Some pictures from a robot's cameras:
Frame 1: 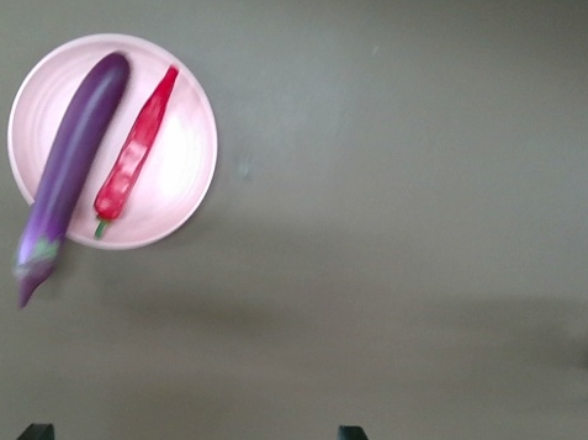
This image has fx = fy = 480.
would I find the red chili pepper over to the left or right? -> Left
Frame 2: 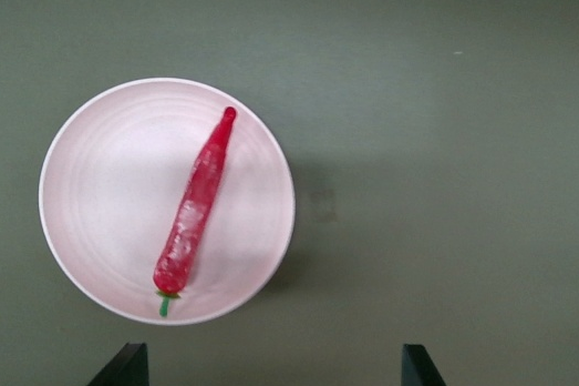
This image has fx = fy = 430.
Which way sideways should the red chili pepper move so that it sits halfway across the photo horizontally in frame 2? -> Right
